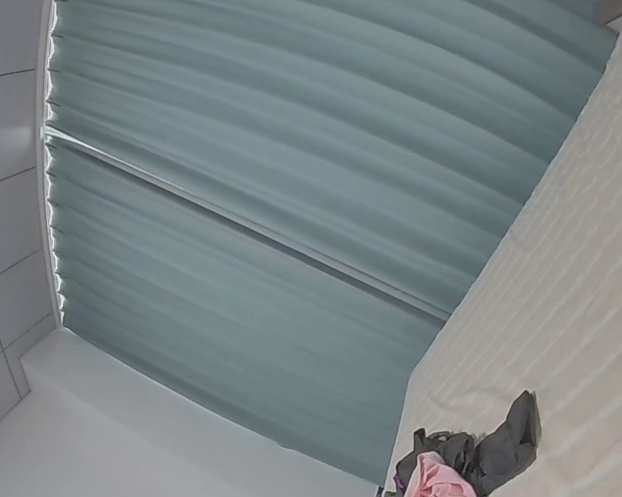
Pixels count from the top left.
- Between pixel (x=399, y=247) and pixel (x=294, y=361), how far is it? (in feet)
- Around 3.3 ft.
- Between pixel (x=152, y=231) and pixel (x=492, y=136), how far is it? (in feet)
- Around 6.0 ft.
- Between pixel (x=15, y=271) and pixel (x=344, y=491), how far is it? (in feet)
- Around 9.0 ft.
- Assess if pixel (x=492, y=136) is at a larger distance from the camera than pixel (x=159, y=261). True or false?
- False.
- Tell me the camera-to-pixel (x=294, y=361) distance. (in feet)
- Around 7.6 ft.
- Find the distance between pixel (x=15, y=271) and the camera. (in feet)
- Around 8.0 ft.
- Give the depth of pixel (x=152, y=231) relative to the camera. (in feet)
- Around 7.4 ft.
